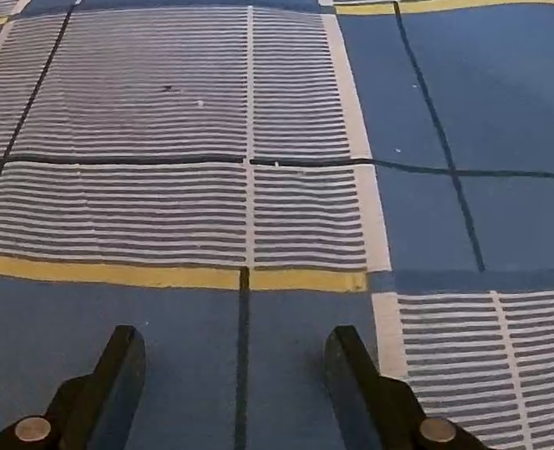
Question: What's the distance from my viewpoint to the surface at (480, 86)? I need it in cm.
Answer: 20.4

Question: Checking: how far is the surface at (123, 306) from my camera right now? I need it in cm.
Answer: 13.3

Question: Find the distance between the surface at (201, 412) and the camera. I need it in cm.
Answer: 11.7

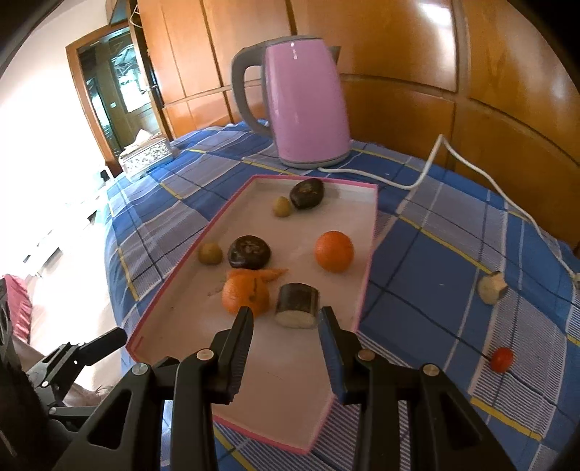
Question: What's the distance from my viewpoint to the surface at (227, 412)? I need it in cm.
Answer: 14.5

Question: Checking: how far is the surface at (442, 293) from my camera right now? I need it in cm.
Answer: 19.0

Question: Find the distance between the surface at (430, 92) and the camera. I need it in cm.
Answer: 27.0

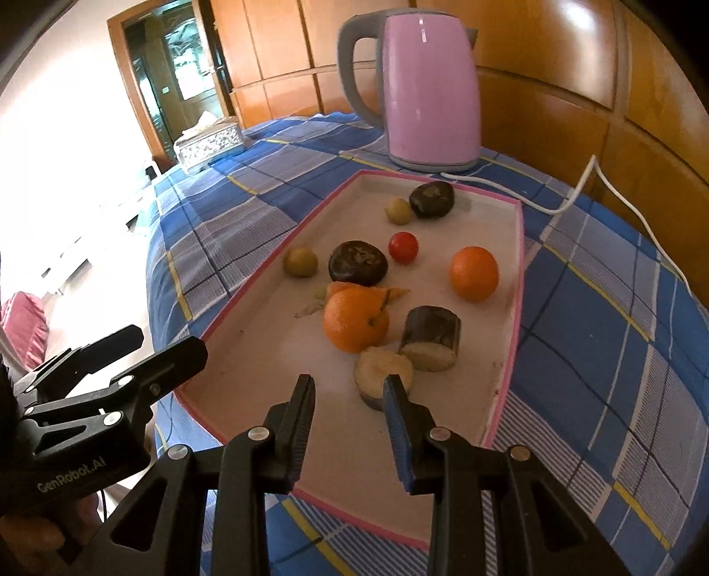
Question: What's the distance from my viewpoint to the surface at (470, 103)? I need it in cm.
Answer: 25.1

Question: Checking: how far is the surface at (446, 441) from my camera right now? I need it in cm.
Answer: 6.9

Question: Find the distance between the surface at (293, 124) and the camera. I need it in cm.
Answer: 65.2

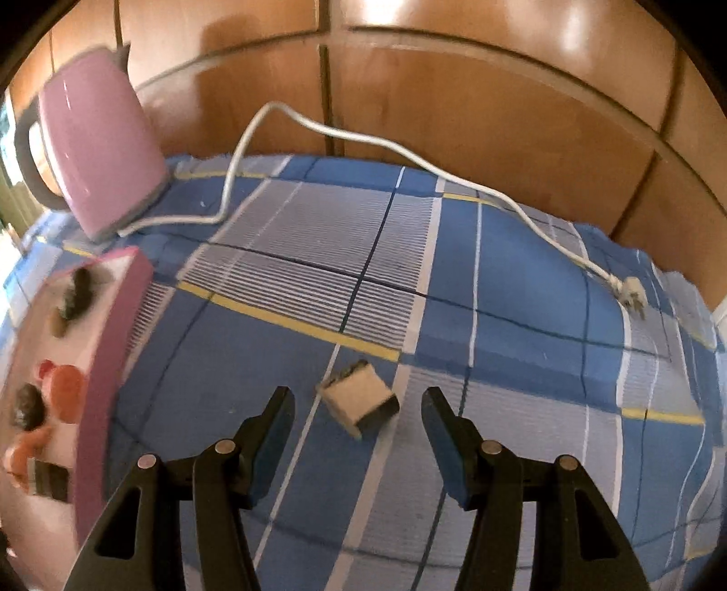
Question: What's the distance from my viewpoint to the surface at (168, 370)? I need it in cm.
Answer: 14.4

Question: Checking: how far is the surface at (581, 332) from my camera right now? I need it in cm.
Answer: 15.6

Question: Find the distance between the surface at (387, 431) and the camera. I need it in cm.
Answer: 13.5

